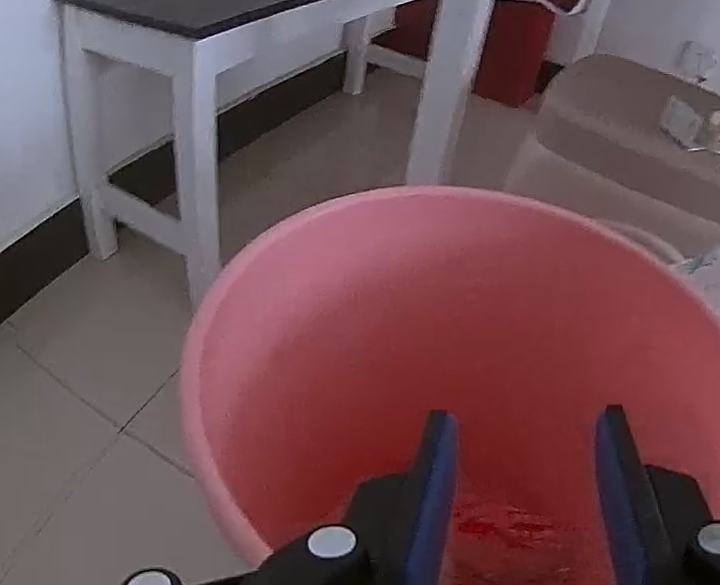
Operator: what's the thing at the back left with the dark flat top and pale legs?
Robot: It's a table.
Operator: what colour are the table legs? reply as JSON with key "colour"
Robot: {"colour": "white"}
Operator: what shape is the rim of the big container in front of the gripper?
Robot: The rim is round.
Operator: Measure how far point column 549, row 2 and the pink plastic basin @ column 474, row 313 are from each other. [mm] A rough figure will do.
Robot: approximately 1411 millimetres
Operator: What's the as-the-crow-flies distance from point column 263, row 421 to point column 162, row 138 in mm? A rough figure will do.
Robot: approximately 946 millimetres
Operator: hey which is further back, point column 199, row 114 or the pink plastic basin @ column 474, row 313
Robot: point column 199, row 114
